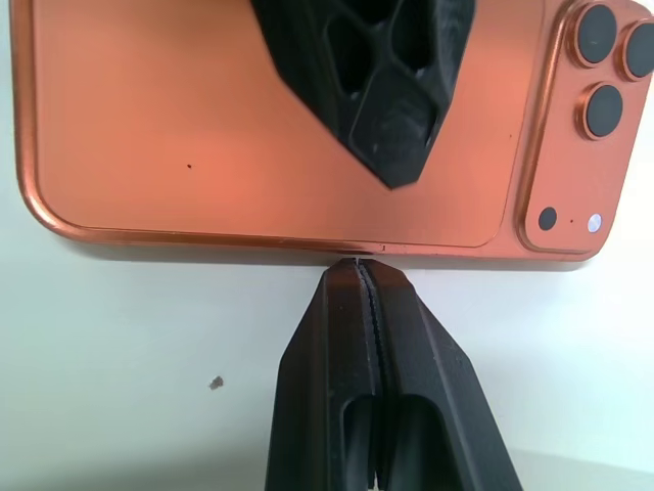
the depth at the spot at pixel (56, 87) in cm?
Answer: 7 centimetres
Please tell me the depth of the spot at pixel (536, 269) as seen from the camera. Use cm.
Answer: 14 centimetres
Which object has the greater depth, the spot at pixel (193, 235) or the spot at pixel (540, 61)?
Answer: the spot at pixel (540, 61)
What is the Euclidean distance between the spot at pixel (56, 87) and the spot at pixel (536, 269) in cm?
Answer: 14 centimetres
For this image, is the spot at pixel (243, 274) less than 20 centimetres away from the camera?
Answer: yes
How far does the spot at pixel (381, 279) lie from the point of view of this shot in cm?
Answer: 8 centimetres
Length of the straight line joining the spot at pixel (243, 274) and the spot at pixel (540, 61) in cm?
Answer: 10 centimetres
